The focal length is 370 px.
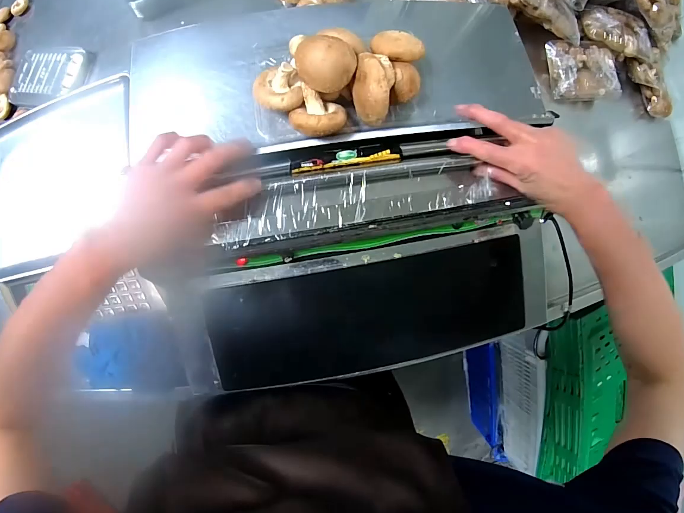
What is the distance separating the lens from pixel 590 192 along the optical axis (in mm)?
294

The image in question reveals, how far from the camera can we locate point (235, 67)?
34.1cm

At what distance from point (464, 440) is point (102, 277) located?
150.8 cm

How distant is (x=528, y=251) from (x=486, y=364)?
81.1 cm

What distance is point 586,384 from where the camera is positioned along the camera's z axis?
0.638 m

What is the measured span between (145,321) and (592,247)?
55.1 centimetres

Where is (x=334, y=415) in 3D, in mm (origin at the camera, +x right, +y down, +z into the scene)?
(-6, 176, 380)

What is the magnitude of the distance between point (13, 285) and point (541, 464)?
1.247m

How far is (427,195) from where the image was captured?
361mm

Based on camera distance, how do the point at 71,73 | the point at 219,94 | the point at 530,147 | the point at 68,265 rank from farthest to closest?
the point at 71,73, the point at 219,94, the point at 530,147, the point at 68,265

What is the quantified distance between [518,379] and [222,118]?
1.021 m

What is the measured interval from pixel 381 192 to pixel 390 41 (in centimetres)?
15.5

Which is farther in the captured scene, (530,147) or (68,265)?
(530,147)

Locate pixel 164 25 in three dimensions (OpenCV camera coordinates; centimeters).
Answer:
(-31.0, -40.0, 49.2)

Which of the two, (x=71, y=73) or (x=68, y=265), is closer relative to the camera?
(x=68, y=265)

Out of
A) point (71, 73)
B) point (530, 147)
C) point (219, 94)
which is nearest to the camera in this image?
point (530, 147)

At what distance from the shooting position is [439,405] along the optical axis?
1.315m

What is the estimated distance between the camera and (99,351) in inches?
18.40

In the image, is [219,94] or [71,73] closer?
[219,94]

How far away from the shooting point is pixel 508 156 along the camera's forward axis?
318mm

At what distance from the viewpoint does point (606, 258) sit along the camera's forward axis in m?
0.289

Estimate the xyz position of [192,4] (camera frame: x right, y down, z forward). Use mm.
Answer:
(-262, -441, 495)

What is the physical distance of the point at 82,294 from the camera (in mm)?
251
